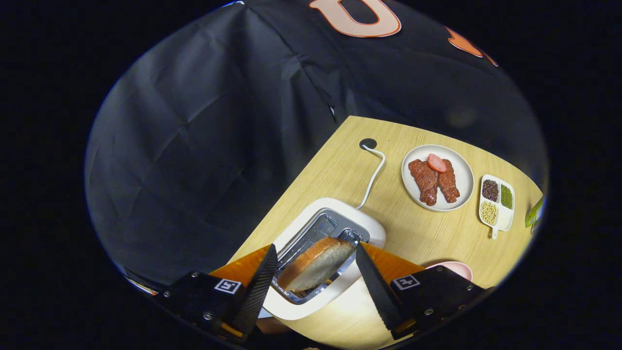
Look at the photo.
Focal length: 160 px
pixel <400, 133> camera distance (inches) = 18.8
real distance pixel <195, 121> to pixel <311, 296> (inches) = 29.2
estimated depth of pixel <311, 296> (inches) = 5.5
pixel <324, 176> camera distance (inches) = 18.9
